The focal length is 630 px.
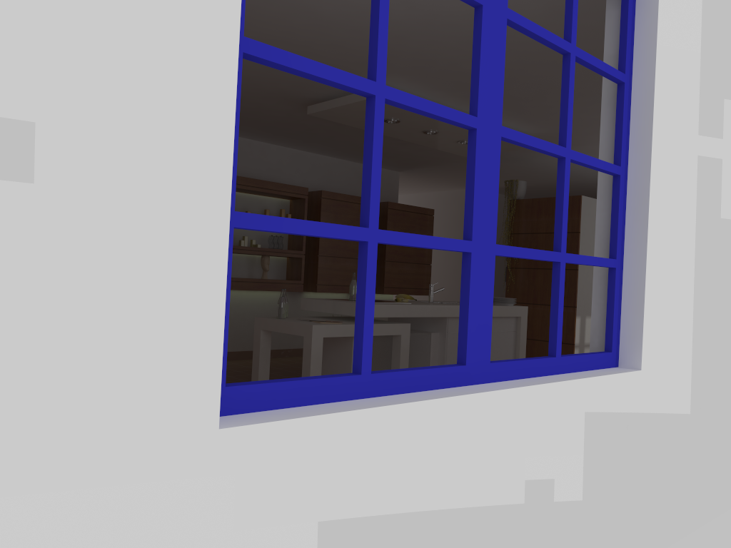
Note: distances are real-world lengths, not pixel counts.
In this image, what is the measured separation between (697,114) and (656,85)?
15.4 inches

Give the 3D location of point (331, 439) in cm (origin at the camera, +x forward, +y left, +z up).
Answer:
(129, 7, -34)

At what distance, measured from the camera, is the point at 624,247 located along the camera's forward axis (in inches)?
91.8

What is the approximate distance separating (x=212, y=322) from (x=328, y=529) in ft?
1.69

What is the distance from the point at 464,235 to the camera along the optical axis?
173 centimetres

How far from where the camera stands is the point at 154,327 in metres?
1.03

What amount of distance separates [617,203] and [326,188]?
5.87 meters

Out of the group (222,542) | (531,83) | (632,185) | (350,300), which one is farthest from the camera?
(350,300)

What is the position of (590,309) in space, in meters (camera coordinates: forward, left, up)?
(6.97, -2.47, -0.39)

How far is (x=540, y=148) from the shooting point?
6.35 feet

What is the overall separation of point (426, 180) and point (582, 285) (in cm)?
335

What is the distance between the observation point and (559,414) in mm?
1890

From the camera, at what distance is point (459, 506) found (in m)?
1.58

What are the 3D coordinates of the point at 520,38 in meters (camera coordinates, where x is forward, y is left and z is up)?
(3.85, -0.94, 1.43)

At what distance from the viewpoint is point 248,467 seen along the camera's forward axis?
116cm

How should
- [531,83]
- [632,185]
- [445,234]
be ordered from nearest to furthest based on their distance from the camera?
[632,185], [531,83], [445,234]

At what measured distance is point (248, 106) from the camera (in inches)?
227

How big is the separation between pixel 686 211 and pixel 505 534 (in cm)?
152

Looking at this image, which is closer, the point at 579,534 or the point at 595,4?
the point at 579,534

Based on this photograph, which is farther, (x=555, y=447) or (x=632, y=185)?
(x=632, y=185)

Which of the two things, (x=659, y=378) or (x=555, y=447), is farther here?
(x=659, y=378)

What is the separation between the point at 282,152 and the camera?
7.46m

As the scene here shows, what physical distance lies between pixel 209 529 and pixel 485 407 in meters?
0.80
